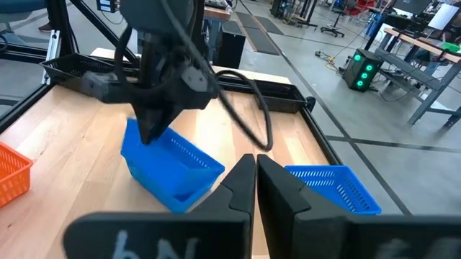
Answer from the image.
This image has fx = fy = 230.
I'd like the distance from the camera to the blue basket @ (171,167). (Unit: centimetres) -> 34.6 cm
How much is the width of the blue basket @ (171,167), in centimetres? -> 11.1 cm
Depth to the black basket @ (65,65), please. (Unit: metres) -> 0.637 m
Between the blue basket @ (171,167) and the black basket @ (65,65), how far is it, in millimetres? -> 526 mm
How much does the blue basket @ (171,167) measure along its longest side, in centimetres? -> 16.1 cm
